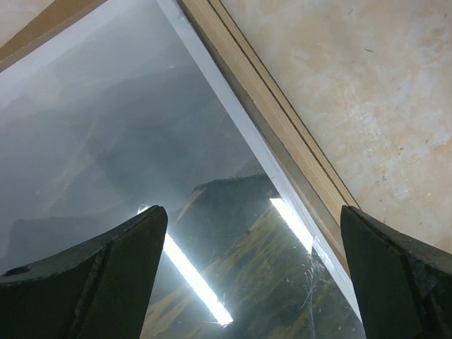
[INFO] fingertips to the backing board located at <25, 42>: 22 centimeters
